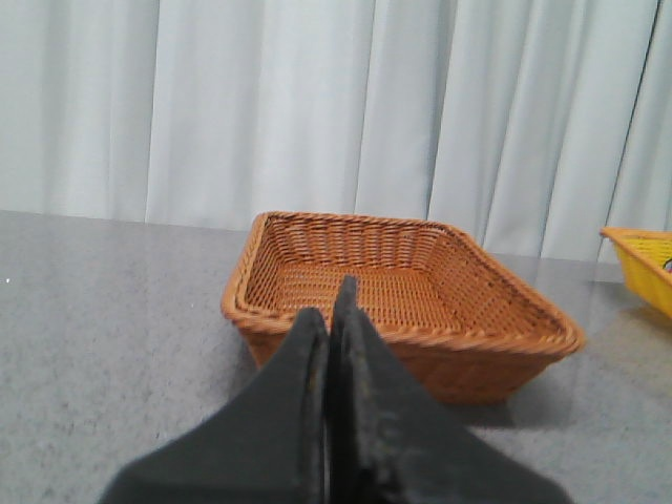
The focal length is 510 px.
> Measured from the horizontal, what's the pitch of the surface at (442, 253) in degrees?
64
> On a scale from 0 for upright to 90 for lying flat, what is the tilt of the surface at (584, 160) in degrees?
1
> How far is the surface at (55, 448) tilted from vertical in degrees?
90
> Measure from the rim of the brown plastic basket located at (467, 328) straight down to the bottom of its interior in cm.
5.5
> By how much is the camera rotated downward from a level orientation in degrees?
15
